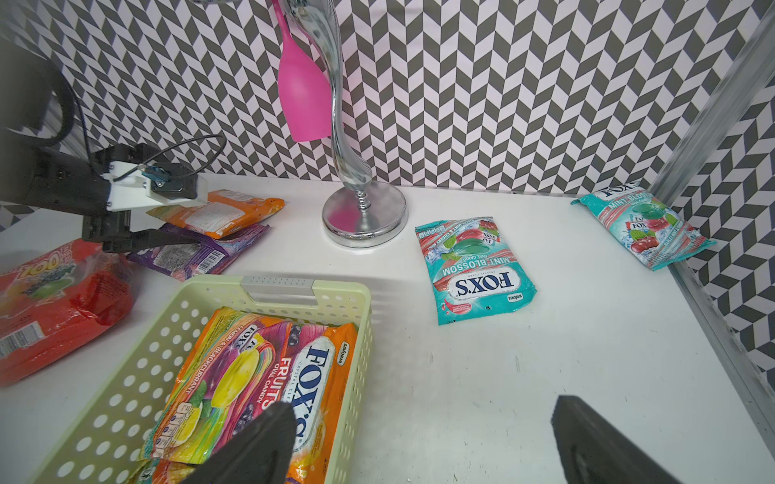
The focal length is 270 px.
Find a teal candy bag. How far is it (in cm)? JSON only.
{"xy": [482, 284], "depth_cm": 37.2}
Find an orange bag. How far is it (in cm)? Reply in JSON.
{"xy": [232, 210], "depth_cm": 46.6}
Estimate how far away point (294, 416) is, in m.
0.096
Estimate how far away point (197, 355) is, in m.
0.298
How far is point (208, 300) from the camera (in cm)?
31.8
